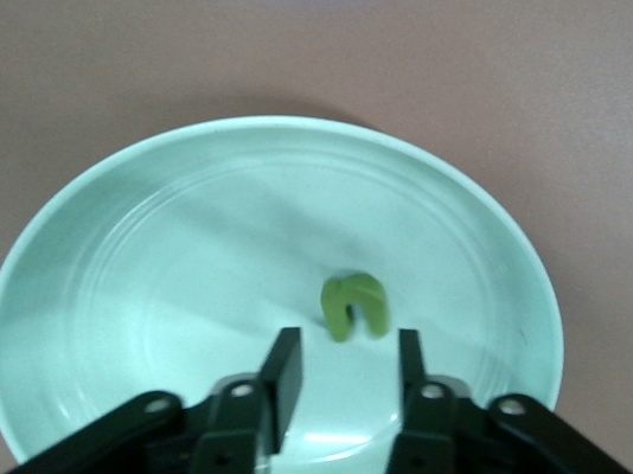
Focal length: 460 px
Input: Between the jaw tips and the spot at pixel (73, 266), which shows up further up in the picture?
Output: The spot at pixel (73, 266).
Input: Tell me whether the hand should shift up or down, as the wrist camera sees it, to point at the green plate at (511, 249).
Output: Up.
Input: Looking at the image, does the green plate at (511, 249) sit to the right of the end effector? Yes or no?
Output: Yes.
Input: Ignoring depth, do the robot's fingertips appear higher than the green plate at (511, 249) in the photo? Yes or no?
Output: No.
